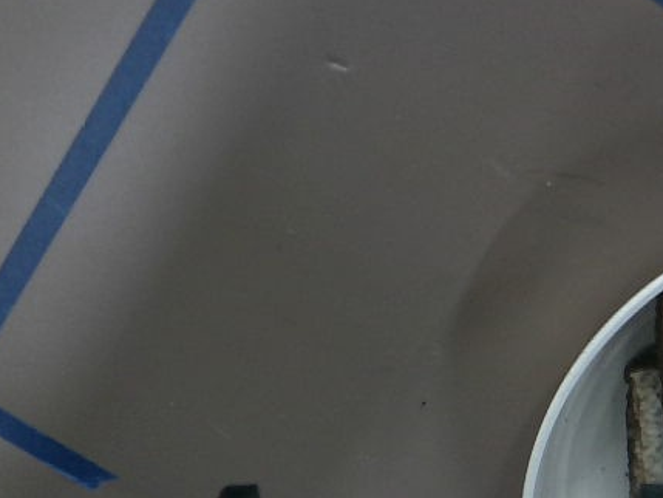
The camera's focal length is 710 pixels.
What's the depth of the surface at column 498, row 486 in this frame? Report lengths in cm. 24.8 cm.
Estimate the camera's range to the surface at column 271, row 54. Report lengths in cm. 22.2 cm.
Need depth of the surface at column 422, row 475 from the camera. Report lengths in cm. 25.0 cm.
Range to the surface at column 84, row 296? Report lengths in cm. 24.6 cm.
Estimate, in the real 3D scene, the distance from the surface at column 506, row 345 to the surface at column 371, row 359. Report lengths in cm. 4.5 cm.
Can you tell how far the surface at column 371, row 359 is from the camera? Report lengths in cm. 24.1 cm.
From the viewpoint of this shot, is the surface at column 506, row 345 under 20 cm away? No.
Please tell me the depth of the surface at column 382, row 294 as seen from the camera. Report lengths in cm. 23.6 cm.
